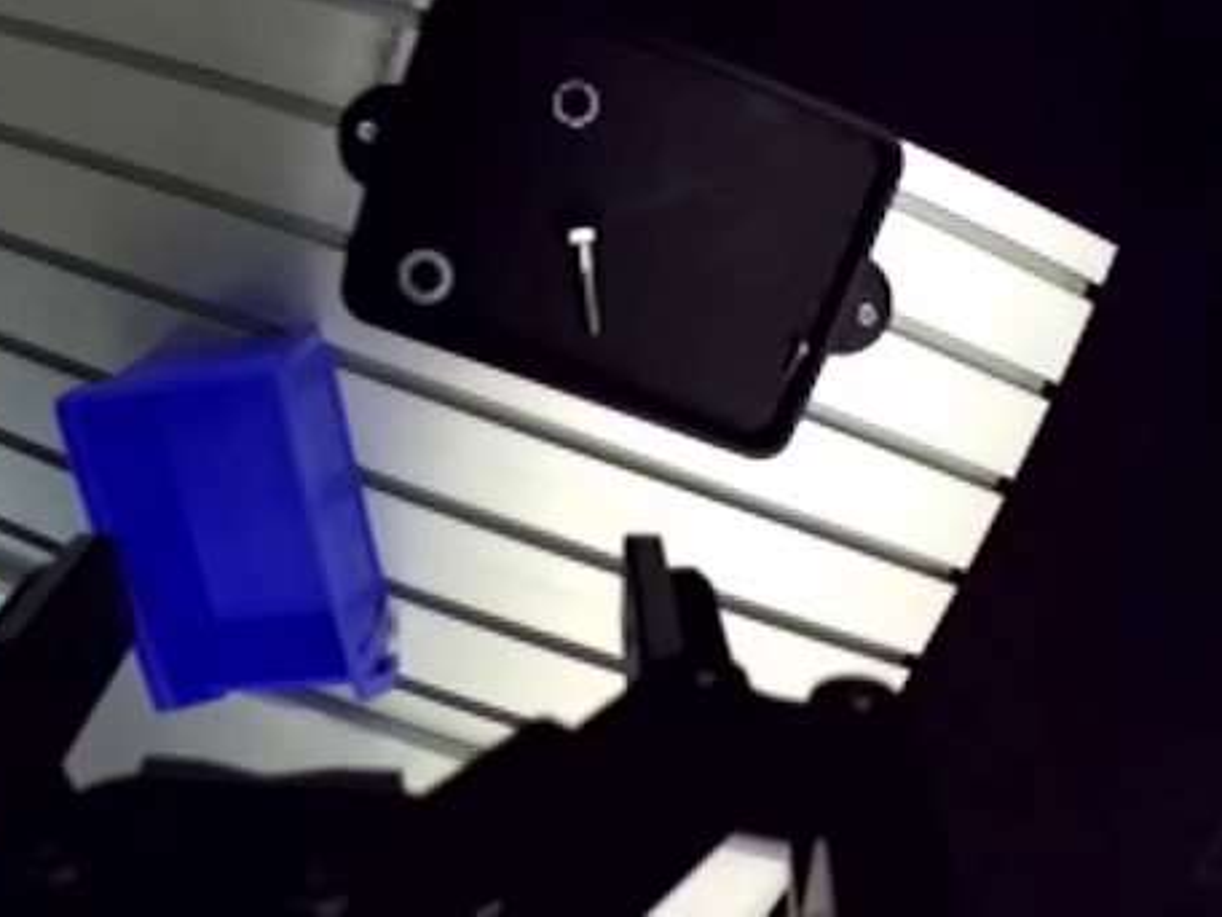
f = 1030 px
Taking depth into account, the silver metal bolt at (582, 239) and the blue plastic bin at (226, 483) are 20.4 cm apart.
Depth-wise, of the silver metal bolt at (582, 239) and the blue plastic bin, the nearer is the silver metal bolt.
